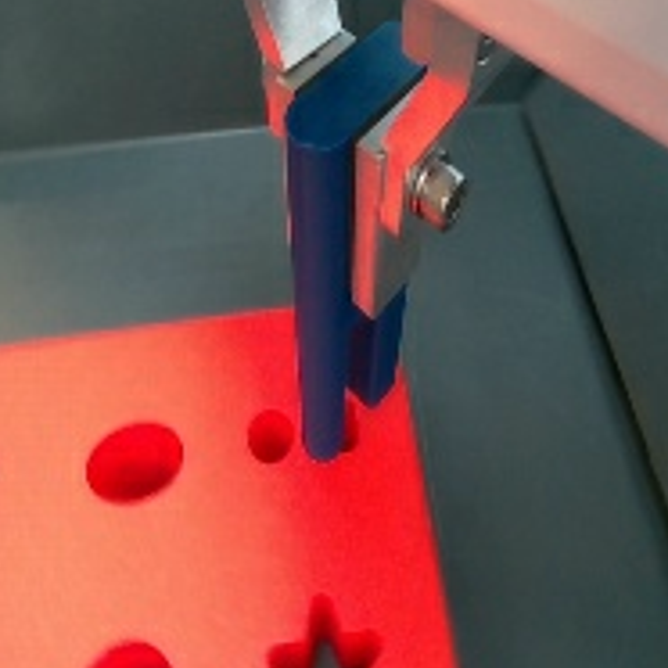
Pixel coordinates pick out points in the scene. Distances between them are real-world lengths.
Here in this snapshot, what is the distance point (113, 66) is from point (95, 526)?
0.235m

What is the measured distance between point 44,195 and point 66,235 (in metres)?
0.034

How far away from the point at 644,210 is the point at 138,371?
256mm

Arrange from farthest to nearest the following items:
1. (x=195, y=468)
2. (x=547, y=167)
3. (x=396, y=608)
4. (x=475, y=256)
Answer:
(x=547, y=167), (x=475, y=256), (x=195, y=468), (x=396, y=608)

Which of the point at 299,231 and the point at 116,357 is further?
the point at 116,357

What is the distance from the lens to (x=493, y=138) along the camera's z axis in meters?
0.372

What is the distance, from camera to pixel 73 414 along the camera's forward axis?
0.222m

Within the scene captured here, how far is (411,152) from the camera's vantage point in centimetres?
11.2

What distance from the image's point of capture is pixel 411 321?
306 mm

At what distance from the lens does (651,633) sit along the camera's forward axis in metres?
0.234

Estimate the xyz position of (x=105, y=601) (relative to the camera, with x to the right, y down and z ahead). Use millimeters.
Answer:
(-79, 70, 189)

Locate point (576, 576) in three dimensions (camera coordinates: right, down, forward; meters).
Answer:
(0.106, 0.080, 0.244)

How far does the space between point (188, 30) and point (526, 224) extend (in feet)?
0.726

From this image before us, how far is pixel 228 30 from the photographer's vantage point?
0.345 metres

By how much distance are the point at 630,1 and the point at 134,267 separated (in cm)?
29.8

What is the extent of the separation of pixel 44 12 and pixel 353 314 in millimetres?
283

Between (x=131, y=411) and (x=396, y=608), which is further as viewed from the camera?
(x=131, y=411)

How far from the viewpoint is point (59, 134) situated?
365mm

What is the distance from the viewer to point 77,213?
34.3 cm

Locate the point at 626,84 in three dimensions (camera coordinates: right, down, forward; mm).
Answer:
(34, -22, 67)

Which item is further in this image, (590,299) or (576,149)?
(576,149)

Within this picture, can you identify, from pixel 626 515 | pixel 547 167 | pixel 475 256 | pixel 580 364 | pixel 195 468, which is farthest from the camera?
pixel 547 167

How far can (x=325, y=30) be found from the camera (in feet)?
0.440
